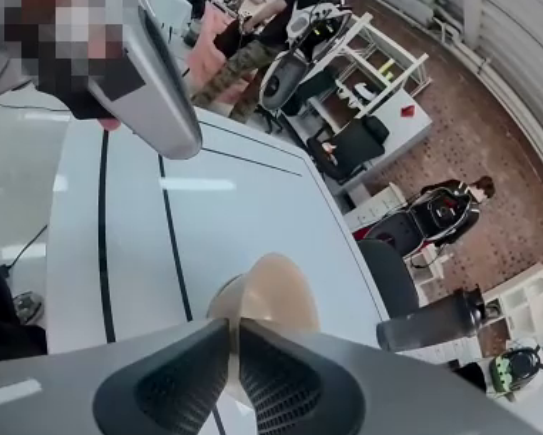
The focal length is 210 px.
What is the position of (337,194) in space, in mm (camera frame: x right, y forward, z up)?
(882, 2862, 300)

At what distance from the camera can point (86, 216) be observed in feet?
0.528

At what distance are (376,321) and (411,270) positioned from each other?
8.651 feet

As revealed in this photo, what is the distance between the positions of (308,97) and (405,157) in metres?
1.514

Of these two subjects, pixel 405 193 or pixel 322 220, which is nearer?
pixel 322 220

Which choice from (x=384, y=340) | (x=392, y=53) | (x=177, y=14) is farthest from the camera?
(x=392, y=53)

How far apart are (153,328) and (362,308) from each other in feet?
1.301

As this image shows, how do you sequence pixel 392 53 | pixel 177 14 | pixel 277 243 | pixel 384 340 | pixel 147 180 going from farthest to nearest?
pixel 392 53 → pixel 177 14 → pixel 384 340 → pixel 277 243 → pixel 147 180

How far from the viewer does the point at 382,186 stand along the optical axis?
290.0 centimetres

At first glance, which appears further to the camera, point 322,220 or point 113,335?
point 322,220

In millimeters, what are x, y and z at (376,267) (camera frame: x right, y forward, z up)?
(411, 804, -192)

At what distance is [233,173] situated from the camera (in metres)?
0.355

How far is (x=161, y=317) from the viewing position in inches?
6.73

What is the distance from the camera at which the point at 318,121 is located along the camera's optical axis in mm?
3326

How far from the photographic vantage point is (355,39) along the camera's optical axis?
2.642 metres

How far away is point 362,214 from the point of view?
8.645ft

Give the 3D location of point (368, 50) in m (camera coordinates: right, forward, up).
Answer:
(1.505, 2.589, 2.393)

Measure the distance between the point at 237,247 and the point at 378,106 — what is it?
9.131 ft

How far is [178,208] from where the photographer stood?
0.244 meters

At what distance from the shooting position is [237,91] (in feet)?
5.988

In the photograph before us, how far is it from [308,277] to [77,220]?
32.5cm

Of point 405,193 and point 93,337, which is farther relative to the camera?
point 405,193

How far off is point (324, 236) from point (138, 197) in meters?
0.361
